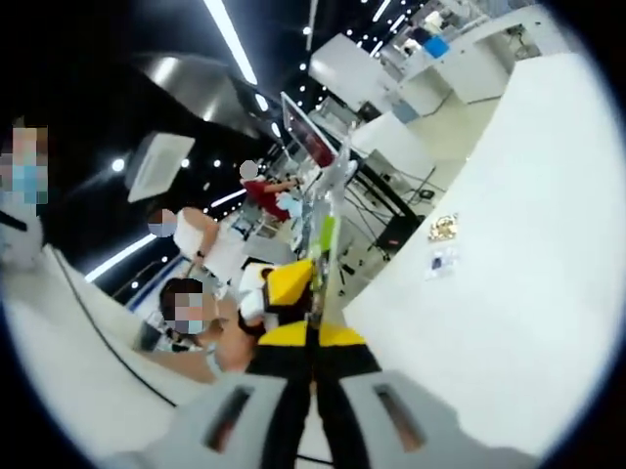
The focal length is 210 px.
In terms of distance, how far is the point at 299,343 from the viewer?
0.082m

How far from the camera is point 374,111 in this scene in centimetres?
373.2

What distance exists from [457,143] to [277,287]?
7.679ft

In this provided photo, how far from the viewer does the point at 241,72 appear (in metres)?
2.047

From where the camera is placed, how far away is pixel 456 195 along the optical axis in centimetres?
36.3

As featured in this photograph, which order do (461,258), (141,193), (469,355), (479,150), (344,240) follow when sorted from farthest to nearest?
(141,193) → (344,240) → (479,150) → (461,258) → (469,355)

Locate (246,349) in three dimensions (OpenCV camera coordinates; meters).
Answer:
(-0.080, 0.138, 0.205)

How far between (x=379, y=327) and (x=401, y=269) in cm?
12.8

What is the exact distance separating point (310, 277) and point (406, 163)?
1.937m

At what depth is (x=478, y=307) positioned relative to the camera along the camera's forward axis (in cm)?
19.5

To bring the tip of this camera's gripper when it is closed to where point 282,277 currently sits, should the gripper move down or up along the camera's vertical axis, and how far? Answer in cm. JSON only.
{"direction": "up", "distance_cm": 2.2}

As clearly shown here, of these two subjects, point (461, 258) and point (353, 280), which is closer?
point (461, 258)

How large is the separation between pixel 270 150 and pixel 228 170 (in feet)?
3.876

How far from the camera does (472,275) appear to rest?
234mm

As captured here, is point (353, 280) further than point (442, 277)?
Yes

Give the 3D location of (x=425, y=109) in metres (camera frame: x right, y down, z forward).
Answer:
(1.853, -2.041, 2.591)

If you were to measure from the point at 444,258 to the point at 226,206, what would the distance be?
521.8 cm

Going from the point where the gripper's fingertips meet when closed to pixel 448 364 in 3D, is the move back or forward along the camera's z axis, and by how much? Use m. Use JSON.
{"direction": "forward", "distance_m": 0.051}

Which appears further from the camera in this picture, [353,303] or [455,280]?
[353,303]

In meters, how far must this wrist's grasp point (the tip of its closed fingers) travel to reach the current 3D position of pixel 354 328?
0.299

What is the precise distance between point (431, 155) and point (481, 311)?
229.6cm

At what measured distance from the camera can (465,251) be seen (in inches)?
10.69

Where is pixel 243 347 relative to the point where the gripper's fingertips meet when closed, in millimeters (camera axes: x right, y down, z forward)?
(-95, 80, 76)

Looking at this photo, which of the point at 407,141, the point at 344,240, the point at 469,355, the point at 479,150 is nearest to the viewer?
the point at 469,355

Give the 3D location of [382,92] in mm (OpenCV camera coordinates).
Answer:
(1338, -2747, 3166)

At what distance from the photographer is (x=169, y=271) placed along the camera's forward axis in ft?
13.582

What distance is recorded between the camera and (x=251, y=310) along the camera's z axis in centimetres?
16.7
